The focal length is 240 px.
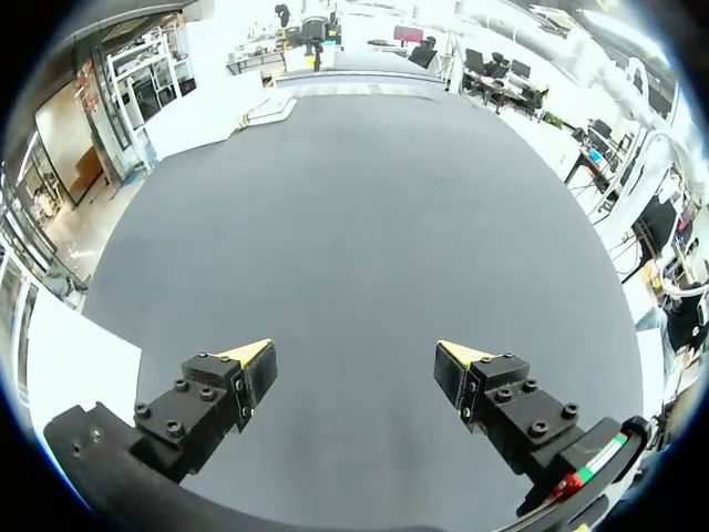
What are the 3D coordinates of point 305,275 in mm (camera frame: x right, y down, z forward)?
(-65, 15, 306)

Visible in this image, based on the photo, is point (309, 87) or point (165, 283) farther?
point (309, 87)

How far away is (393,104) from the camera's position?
2.202 feet

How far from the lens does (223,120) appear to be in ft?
1.646

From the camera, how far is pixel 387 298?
0.289 m

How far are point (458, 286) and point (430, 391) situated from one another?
145 mm

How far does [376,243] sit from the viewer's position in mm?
335

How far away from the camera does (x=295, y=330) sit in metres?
0.264

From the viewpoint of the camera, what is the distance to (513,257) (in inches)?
12.71

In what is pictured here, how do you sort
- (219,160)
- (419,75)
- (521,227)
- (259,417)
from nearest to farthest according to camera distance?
1. (259,417)
2. (521,227)
3. (219,160)
4. (419,75)

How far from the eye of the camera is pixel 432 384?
0.753ft

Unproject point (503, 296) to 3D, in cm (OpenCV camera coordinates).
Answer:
(21.5, 4.6, 28.6)

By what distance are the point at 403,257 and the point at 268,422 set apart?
27.3 cm

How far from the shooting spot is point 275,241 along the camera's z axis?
1.108 feet

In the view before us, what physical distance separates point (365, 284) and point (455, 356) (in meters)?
0.214

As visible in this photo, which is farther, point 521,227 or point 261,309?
point 521,227

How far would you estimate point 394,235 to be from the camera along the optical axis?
0.344m

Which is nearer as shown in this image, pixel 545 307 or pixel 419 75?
pixel 545 307

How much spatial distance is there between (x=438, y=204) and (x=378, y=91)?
724mm

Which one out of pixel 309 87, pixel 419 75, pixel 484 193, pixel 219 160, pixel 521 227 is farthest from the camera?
pixel 419 75

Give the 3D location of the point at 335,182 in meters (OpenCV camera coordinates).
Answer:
(-0.035, -0.150, 0.412)

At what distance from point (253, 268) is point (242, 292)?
0.038 metres

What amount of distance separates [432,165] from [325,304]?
370 millimetres
